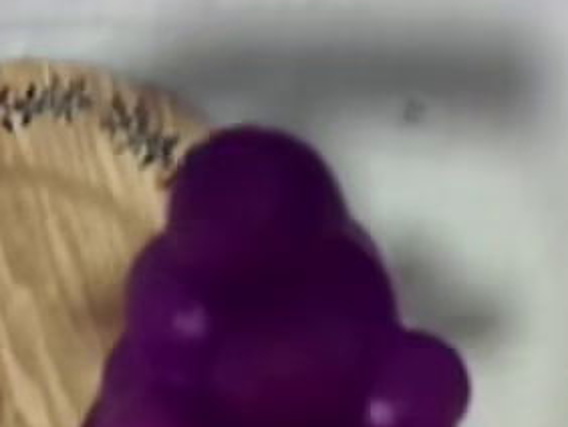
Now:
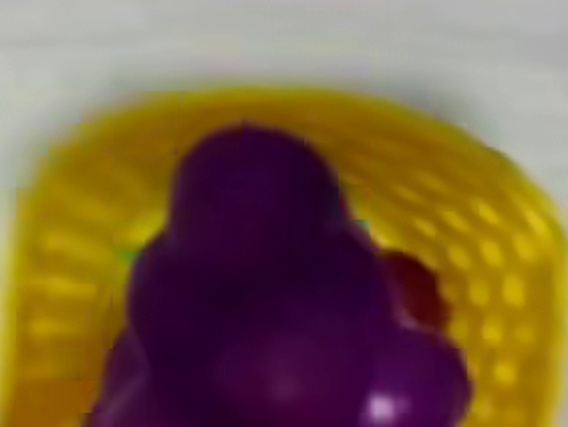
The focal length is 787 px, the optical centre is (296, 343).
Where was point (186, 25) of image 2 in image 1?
out of view
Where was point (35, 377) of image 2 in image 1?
out of view
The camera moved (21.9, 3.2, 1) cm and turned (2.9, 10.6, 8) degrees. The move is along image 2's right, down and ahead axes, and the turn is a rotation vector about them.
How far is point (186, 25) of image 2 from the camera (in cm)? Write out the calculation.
Same point in image 1: out of view, so can't triangulate
Depth ≈ 32.2 cm
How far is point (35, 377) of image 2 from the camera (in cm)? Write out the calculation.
Same point in image 1: out of view, so can't triangulate
Depth ≈ 25.0 cm
